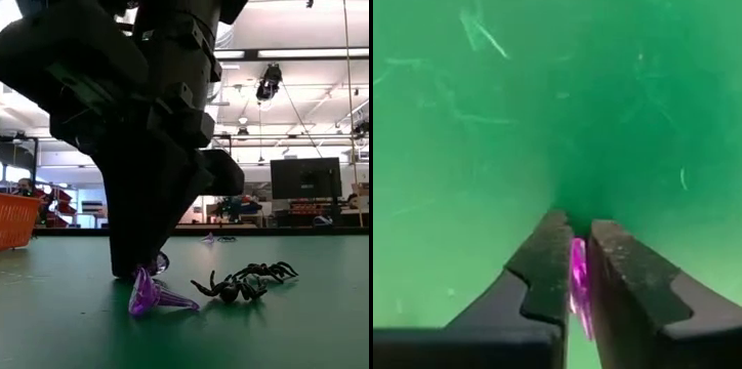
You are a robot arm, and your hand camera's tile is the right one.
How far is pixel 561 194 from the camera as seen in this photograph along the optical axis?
10.8cm

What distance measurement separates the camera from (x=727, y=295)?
0.11 metres

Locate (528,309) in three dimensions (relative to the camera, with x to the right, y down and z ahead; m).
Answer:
(-0.004, 0.017, 0.063)

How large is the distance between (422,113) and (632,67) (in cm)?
5.1

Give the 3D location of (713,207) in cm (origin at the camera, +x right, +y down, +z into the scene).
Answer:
(3.5, 0.5, 10.3)

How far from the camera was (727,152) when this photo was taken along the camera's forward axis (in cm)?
9.8

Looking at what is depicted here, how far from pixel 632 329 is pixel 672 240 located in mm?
40

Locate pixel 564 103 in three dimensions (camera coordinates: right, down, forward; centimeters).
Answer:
(0.2, -1.8, 10.1)

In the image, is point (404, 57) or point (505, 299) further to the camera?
point (404, 57)

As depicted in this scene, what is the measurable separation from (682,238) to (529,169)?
3.9 cm

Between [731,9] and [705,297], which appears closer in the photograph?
[705,297]

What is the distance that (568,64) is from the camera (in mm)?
99

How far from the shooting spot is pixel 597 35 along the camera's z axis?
0.10 m

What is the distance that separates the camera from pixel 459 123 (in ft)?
0.35

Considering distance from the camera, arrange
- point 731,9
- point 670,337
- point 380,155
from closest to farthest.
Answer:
point 670,337, point 731,9, point 380,155

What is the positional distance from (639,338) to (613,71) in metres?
0.06

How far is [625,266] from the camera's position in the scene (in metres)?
0.08

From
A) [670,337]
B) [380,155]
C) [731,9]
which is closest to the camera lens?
[670,337]

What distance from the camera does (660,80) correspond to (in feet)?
0.32

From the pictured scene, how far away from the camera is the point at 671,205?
0.343 ft

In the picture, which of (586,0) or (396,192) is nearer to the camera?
(586,0)
